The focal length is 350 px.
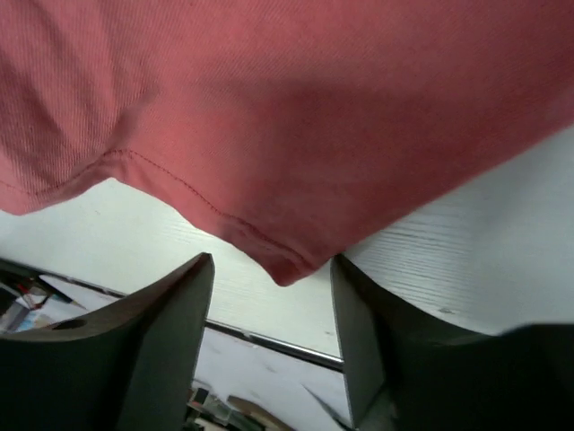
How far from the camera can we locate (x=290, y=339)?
0.845 ft

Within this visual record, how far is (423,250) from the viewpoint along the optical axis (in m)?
0.123

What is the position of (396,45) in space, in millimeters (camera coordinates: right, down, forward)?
(23, -36, 72)

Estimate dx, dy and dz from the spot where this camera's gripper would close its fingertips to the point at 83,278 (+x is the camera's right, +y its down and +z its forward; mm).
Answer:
(-193, 40, 192)

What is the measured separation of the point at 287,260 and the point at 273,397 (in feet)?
1.384

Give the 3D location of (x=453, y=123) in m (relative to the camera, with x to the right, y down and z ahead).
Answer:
(0.039, -0.023, 0.081)

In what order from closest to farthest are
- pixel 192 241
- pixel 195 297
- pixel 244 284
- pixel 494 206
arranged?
pixel 494 206, pixel 195 297, pixel 192 241, pixel 244 284

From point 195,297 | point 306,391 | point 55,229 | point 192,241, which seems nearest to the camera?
point 195,297

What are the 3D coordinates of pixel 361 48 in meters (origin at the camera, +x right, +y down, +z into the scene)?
(0.016, -0.037, 0.075)

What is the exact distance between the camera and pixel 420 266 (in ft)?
0.427

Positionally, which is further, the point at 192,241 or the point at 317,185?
the point at 192,241

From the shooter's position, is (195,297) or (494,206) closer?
(494,206)

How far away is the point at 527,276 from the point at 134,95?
13.8cm

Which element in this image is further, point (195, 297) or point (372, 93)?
point (195, 297)

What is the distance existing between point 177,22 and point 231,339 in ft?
0.890

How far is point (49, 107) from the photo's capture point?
0.106m

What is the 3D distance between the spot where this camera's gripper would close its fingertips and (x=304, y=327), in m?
0.094

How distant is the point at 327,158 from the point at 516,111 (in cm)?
4.7

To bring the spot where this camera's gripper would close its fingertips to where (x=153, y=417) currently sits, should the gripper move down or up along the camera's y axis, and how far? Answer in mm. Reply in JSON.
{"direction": "down", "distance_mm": 31}

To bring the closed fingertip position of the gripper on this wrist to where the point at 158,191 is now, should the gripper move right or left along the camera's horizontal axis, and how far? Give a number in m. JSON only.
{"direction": "left", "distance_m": 0.046}

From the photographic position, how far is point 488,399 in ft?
0.136

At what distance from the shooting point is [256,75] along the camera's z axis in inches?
3.49

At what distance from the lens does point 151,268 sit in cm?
24.2

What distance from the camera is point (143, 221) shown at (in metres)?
0.185

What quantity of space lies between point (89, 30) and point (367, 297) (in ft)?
0.334

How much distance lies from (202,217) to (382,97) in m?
0.089

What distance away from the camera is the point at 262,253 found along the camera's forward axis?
0.150 meters
